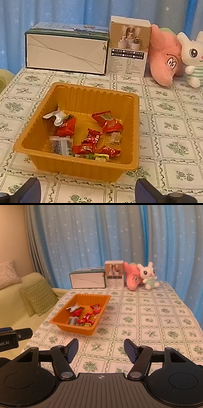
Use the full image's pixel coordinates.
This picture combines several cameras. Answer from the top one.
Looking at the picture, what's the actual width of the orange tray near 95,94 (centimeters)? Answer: 21.6 cm.
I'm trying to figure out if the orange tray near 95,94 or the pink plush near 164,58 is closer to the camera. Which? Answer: The orange tray.
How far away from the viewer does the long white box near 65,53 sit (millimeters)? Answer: 826 mm.
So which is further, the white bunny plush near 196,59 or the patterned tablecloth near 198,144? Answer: The white bunny plush.
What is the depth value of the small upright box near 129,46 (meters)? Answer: 0.819 m.
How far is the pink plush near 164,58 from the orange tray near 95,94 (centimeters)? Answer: 34.8 cm.
